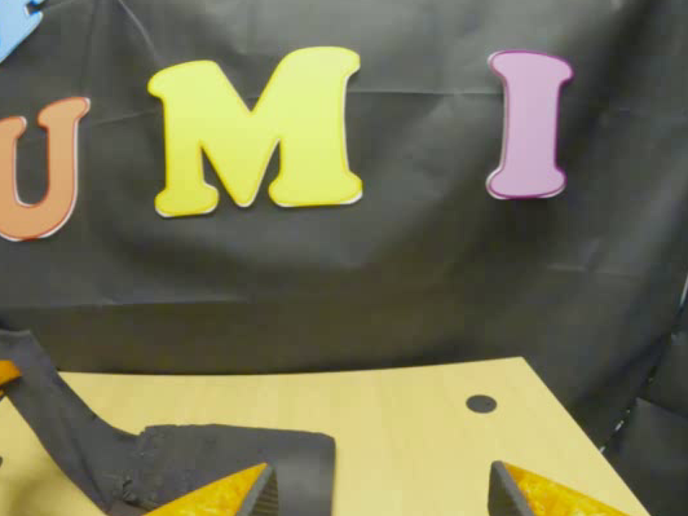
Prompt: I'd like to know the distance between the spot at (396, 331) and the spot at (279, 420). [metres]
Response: 0.272 metres

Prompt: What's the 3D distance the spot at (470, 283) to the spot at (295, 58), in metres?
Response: 0.528 metres

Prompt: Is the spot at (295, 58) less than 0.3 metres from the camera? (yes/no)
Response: no

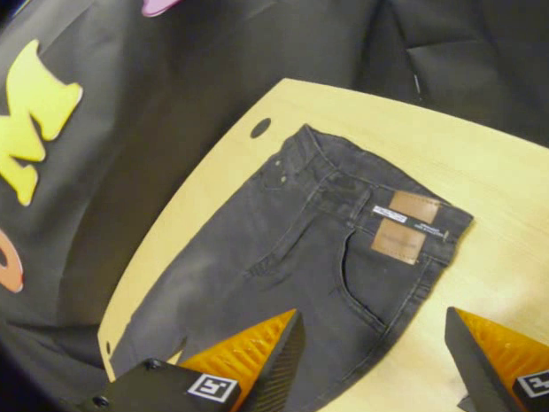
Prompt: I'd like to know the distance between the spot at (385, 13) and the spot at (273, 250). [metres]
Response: 0.780 metres

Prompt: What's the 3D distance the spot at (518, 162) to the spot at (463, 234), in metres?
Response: 0.082 metres

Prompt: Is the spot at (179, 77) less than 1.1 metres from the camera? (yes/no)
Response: yes

